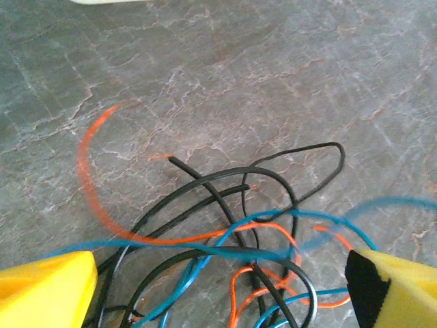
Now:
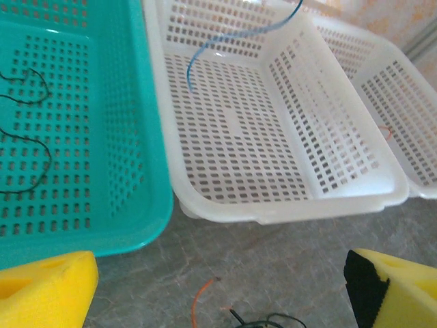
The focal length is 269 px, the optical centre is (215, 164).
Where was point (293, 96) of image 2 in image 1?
out of view
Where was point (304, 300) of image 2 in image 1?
[317, 136]
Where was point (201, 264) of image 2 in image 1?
[120, 93]
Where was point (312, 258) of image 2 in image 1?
[327, 73]
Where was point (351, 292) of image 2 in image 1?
on the gripper
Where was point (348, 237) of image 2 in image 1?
[383, 39]
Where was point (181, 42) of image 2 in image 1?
out of view
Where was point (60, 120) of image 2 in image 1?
out of view
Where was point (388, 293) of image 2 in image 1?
on the gripper
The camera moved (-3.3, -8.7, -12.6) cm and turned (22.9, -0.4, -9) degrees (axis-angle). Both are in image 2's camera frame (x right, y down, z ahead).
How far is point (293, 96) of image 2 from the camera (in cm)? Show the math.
Same point in image 1: out of view, so can't triangulate
Estimated depth ≈ 42.2 cm
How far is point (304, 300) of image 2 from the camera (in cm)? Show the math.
Same point in image 1: (317, 136)
Lens distortion: small
Corrected for the turn = (317, 136) rotated by (-22.9, 0.4, 9) degrees = (319, 264)
Disparity in y = 264 − 300 = -36 px
Pixels from centre = 264 − 164 = 100 px
Depth = (focal length × move down − pixels from centre × move ahead) / disparity = (269 × (-8.7) − 100 × (-12.6)) / (-36) = (-2340.3 − (-1260)) / (-36) = -1080.3 / (-36) = 30.0 cm
